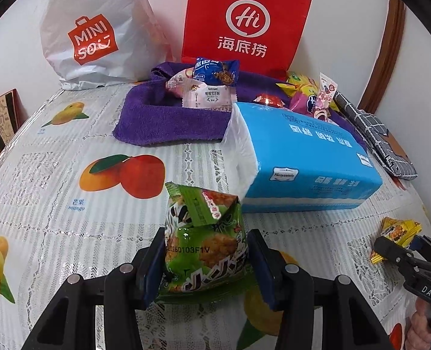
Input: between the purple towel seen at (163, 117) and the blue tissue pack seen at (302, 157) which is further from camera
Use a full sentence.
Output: Ranking the purple towel seen at (163, 117) and the blue tissue pack seen at (302, 157) by depth, the farther comes out as the purple towel.
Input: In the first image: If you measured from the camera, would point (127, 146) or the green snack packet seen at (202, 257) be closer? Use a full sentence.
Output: Looking at point (127, 146) and the green snack packet seen at (202, 257), what sits nearer the lens is the green snack packet seen at (202, 257).
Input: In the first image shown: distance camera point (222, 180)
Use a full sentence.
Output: From the look of it, point (222, 180) is 0.17 m from the camera.
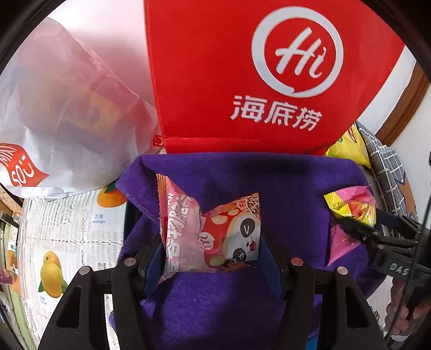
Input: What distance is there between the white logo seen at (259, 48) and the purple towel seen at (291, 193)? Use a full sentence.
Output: The real-world distance between the white logo seen at (259, 48) and the purple towel seen at (291, 193) is approximately 0.17 m.
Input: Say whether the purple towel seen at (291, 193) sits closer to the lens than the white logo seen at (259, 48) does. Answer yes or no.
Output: No
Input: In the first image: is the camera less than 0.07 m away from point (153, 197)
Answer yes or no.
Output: No
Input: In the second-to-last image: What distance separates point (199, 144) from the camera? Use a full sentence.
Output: Point (199, 144) has a depth from the camera of 0.20 m.
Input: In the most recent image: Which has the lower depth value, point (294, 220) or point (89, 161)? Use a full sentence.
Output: Of the two, point (294, 220) and point (89, 161), the one nearest the camera is point (89, 161).
